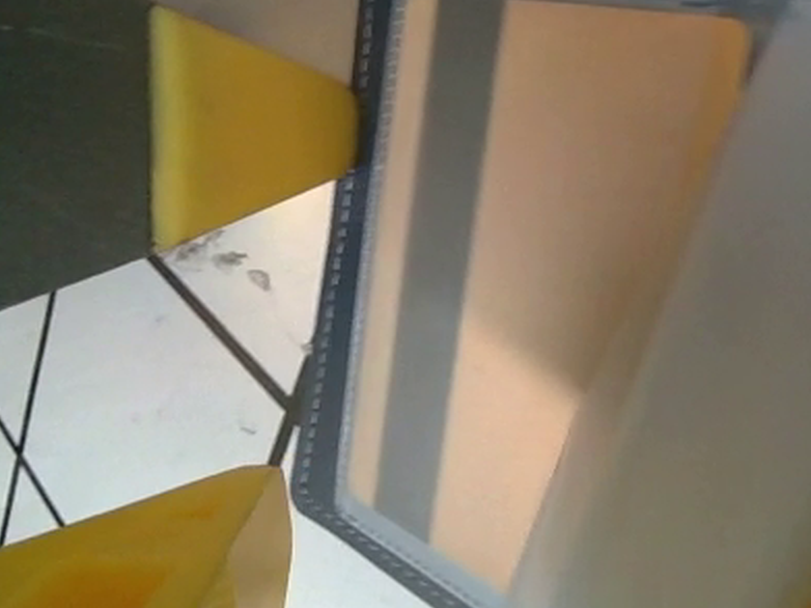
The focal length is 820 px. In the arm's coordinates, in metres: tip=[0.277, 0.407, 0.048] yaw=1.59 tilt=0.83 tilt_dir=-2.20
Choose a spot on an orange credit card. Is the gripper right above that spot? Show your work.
Orange credit card: pixel (575, 218)
Spot straight below the gripper: (557, 457)
Gap right in the image ≈ 0.004 m
Gap up in the image ≈ 0.033 m
Image right, in the arm's axes = (cos(yaw), sin(yaw)) = (cos(1.59), sin(1.59)) = (-0.019, 1.000)
Image up, in the arm's axes = (-sin(yaw), cos(yaw)) = (-1.000, -0.019)
Move = gap right × image right + gap up × image up = 0.004 × (-0.019, 1.000) + 0.033 × (-1.000, -0.019) = (-0.033, 0.003) m
Goal = tip + move = (0.277, 0.407) + (-0.033, 0.003) = (0.244, 0.410) m
Distance to move = √((-0.033)² + 0.003²) = 0.033 m
Lined up (within 0.02 m)? 0.033 ≥ 0.02, so no
